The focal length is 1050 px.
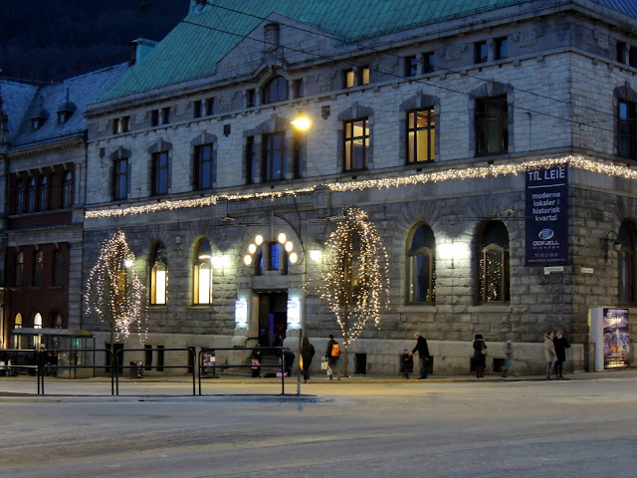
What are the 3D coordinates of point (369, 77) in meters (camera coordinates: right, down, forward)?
(2.11, -6.65, 43.38)

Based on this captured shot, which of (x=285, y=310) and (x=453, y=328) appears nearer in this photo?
(x=453, y=328)

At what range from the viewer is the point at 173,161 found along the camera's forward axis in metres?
51.9

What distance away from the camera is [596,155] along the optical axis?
3778 cm

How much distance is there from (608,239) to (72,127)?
3404 centimetres

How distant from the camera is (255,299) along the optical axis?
47.5 metres

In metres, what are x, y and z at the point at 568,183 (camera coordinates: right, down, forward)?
(8.70, -1.92, 36.66)

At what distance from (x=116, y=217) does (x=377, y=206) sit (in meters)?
18.1

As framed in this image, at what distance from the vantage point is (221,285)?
48844mm

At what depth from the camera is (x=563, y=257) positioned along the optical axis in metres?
36.6

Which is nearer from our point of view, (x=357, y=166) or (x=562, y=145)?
(x=562, y=145)

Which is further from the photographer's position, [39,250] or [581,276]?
[39,250]

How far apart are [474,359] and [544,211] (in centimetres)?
578

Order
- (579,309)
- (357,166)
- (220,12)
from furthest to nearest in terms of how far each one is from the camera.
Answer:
(220,12) > (357,166) > (579,309)

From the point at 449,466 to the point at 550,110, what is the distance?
25.2m

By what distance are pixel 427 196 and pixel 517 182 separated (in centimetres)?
407

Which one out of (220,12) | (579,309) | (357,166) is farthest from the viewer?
(220,12)

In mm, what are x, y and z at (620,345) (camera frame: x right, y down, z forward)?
(10986, 3855, 38344)

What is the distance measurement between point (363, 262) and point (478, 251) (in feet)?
17.8

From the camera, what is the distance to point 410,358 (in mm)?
38250

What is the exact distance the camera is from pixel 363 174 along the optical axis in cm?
4319

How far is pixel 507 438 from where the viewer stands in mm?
17219

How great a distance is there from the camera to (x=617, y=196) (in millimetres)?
39000
